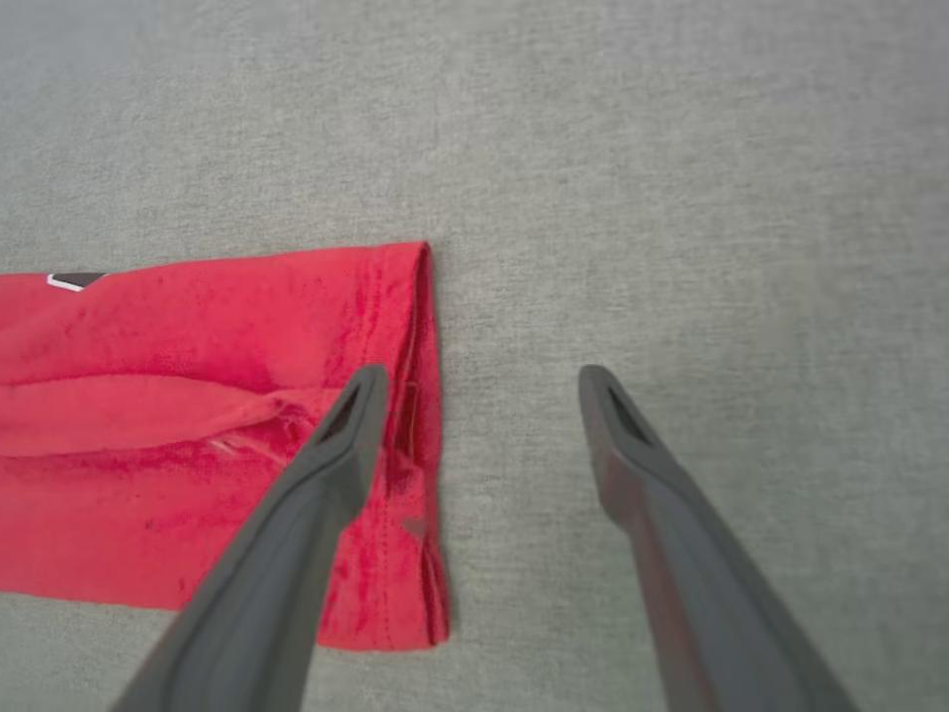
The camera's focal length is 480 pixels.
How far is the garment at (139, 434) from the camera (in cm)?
18.3
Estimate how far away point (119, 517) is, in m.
0.184
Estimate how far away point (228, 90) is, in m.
0.212
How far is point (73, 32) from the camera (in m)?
0.267
